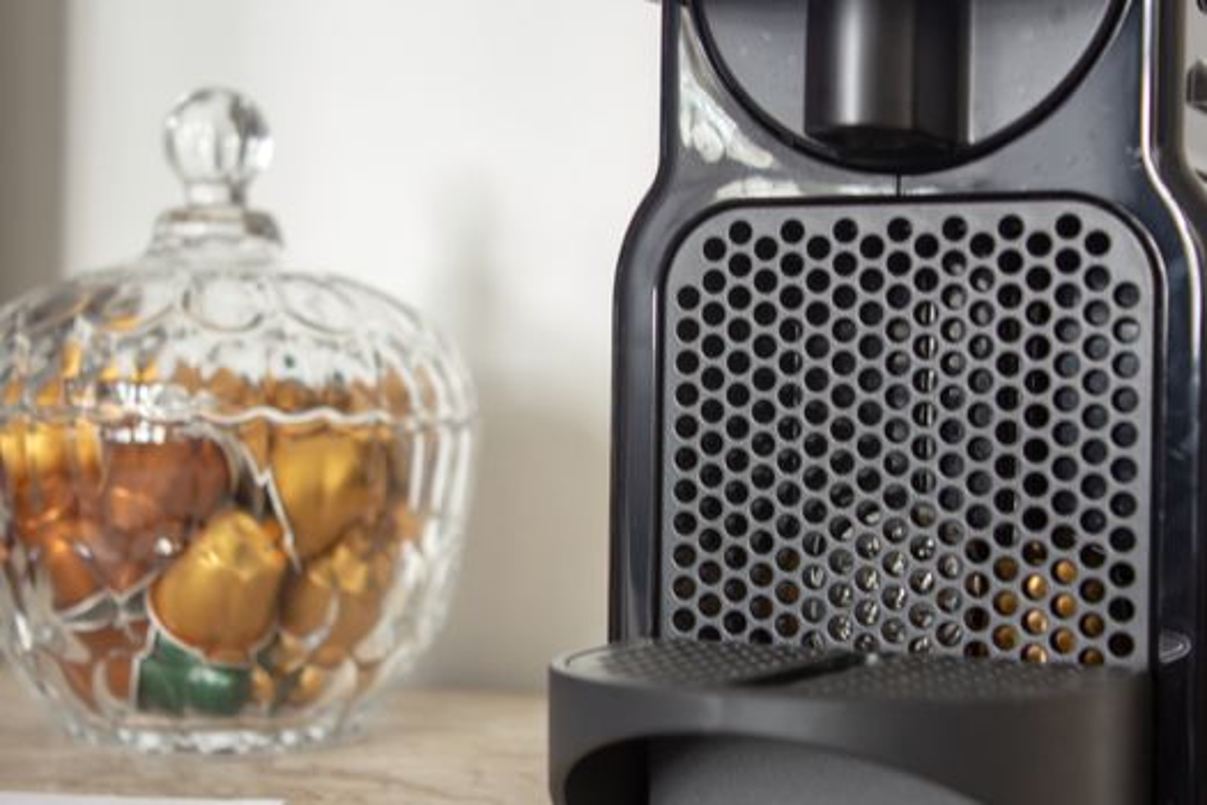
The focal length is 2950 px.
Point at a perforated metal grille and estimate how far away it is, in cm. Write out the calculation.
Position in the image: (909, 431)
Edges: (665, 408), (1148, 449)
Apparent size = sqrt((1148 - 665)^2 + (449 - 408)^2) = 485 px
True size: about 8.9 cm
Distance from the camera = focal length * true size / apparent size = 2950 * 8.9 / 485 = 54.1 cm
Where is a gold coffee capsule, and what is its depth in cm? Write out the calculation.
Position in the image: (224, 587)
Edges: (191, 647), (258, 523)
Apparent size = sqrt((258 - 191)^2 + (647 - 523)^2) = 141 px
True size: about 3.2 cm
Distance from the camera = focal length * true size / apparent size = 2950 * 3.2 / 141 = 67.0 cm
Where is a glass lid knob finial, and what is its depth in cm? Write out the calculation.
Position in the image: (217, 146)
Edges: (210, 88), (221, 205)
Apparent size = sqrt((221 - 210)^2 + (205 - 88)^2) = 118 px
True size: about 2.8 cm
Distance from the camera = focal length * true size / apparent size = 2950 * 2.8 / 118 = 70.0 cm
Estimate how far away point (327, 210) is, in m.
0.796
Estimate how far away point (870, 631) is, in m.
0.543
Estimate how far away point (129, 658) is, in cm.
66.8
